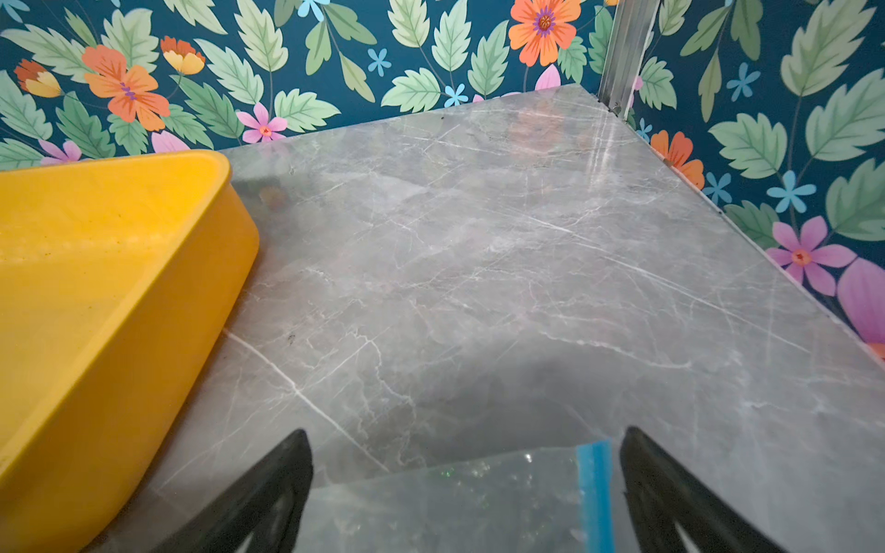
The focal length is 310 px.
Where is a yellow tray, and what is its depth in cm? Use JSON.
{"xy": [130, 237], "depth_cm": 26.9}
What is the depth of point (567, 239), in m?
0.239
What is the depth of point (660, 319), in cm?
18.9
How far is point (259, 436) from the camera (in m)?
0.169
